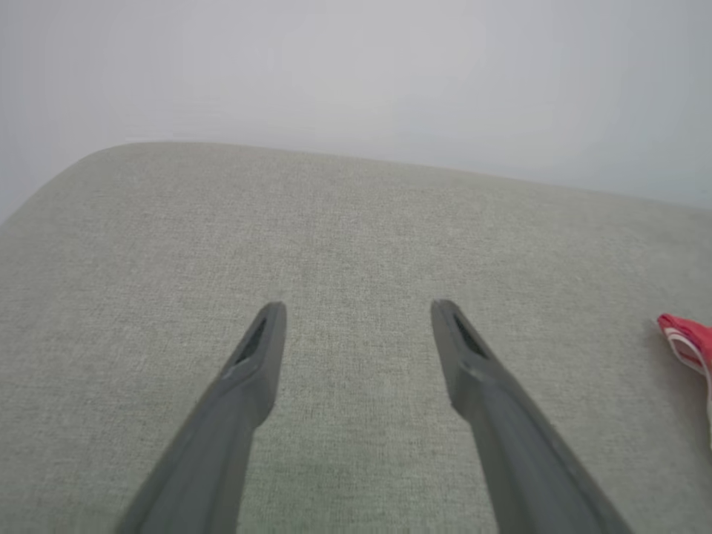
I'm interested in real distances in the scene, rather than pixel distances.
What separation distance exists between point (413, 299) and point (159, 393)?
15.1 cm

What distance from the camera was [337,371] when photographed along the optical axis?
7.77 inches

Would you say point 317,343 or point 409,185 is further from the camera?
point 409,185

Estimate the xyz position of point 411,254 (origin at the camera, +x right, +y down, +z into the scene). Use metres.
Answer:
(0.041, -0.009, 0.266)

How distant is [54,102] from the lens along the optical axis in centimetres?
47.1

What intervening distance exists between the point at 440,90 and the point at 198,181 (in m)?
0.340

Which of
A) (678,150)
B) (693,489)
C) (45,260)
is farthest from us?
(678,150)

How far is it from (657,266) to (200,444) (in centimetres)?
33.7

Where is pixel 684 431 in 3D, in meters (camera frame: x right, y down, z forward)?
(0.172, 0.087, 0.183)

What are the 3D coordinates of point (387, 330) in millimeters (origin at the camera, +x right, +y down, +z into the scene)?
(18, 37, 217)

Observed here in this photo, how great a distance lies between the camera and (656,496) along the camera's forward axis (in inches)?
6.43

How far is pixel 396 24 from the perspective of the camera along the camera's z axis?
1.408 ft

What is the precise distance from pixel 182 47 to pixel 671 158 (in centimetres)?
74.0

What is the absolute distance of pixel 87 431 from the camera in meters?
0.170

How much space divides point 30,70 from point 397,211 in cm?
51.5

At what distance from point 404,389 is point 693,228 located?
1.067 ft

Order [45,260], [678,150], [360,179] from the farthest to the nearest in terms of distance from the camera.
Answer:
[678,150]
[360,179]
[45,260]

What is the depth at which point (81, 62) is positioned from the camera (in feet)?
1.451

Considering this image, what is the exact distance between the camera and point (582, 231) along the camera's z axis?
11.63 inches

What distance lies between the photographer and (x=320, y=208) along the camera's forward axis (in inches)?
12.01

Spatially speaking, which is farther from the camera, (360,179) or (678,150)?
(678,150)

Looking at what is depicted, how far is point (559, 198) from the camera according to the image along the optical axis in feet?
1.086

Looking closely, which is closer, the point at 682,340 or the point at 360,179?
the point at 682,340
